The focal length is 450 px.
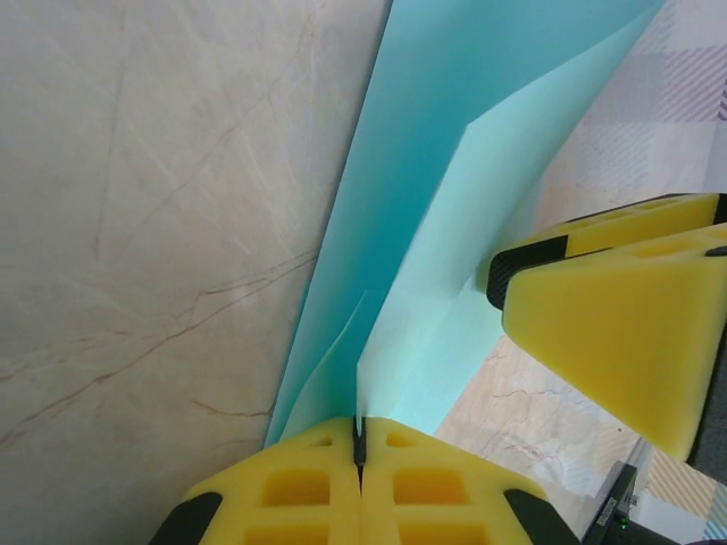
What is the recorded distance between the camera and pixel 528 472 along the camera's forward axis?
207 mm

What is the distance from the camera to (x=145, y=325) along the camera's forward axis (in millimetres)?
61

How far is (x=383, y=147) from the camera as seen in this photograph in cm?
8.7

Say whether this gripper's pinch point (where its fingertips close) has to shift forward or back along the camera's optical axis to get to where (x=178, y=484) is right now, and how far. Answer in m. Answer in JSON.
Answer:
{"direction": "back", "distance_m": 0.023}

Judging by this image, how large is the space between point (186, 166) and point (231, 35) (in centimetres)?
2.0

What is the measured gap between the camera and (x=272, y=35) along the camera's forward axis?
2.63 inches

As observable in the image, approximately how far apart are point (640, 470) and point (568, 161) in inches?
20.74

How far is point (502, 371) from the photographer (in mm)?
160

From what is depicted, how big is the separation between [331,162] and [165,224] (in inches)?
1.27

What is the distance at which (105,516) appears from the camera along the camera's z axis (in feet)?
0.202

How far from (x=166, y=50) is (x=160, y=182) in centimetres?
1.7

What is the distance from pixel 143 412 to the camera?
0.206 feet

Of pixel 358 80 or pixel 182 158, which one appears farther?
pixel 358 80

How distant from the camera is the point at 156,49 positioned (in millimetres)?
55

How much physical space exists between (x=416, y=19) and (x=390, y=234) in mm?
42

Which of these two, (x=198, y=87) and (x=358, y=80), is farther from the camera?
(x=358, y=80)

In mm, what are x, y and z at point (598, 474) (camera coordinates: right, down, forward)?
(190, 158, 348)

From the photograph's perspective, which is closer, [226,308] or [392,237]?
[226,308]

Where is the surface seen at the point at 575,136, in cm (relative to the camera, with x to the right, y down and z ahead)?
(8.4, -5.3, 17.0)

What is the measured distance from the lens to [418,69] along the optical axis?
9.0cm

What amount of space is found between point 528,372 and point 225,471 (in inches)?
5.71

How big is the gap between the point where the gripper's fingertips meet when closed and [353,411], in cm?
0.7

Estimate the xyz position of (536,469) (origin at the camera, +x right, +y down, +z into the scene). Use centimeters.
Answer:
(8.8, 9.5, 21.6)

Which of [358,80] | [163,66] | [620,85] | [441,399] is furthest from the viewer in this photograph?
[620,85]

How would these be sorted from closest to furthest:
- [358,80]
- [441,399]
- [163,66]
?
[163,66], [358,80], [441,399]

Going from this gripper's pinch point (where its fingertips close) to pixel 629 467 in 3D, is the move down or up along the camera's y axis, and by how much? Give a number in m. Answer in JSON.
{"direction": "down", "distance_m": 0.166}

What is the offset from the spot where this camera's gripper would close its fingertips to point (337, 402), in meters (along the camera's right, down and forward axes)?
(-0.005, -0.008, 0.000)
